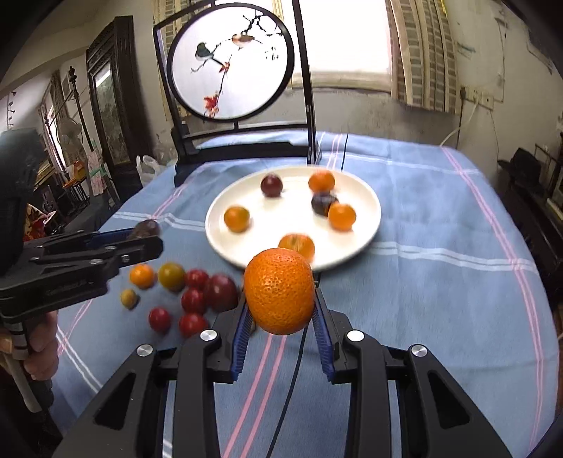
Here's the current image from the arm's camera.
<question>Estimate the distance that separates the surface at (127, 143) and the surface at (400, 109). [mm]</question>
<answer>Straight line: 1765 millimetres.</answer>
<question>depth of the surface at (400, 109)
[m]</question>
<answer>The camera is 0.810 metres from the surface at (400, 109).</answer>
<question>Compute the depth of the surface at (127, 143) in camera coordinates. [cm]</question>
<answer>Somewhere near 118.1 centimetres.</answer>
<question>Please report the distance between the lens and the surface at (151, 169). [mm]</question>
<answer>It's roughly 1101 millimetres from the lens.</answer>
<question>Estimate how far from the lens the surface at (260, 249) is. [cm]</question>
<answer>Close to 28.8 centimetres.</answer>
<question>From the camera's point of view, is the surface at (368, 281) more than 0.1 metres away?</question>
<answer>Yes.</answer>
